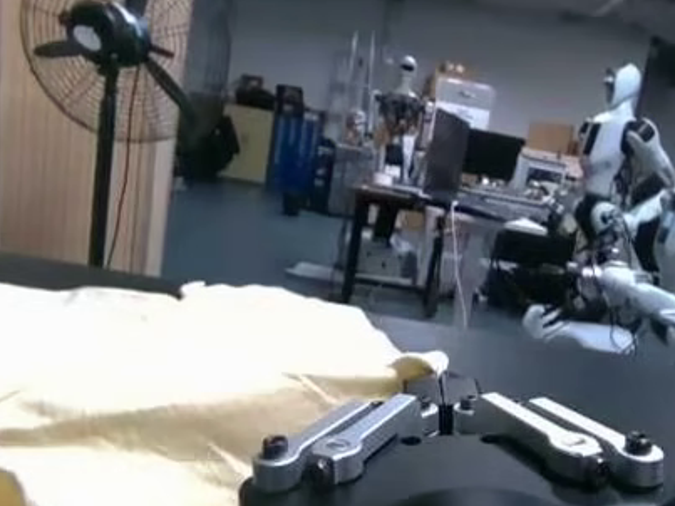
Input: How much is the distance from point [376, 41] to point [233, 283]? In feet, please. Answer in JSON.
Output: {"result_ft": 14.8}
Input: Point [587, 394] from point [307, 89], distance? In feet, please. Answer in JSON.
Output: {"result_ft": 22.8}
Input: Quick sanity check: point [528, 76] more than 40 ft out from the camera? Answer in JSON.
Output: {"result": false}
Input: closest to cam between point [307, 89] and point [233, 283]? Answer in JSON.
Output: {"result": "point [233, 283]"}
Input: From point [364, 295], how far is point [528, 76]? In feet, please. Answer in JSON.
Output: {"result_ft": 15.2}
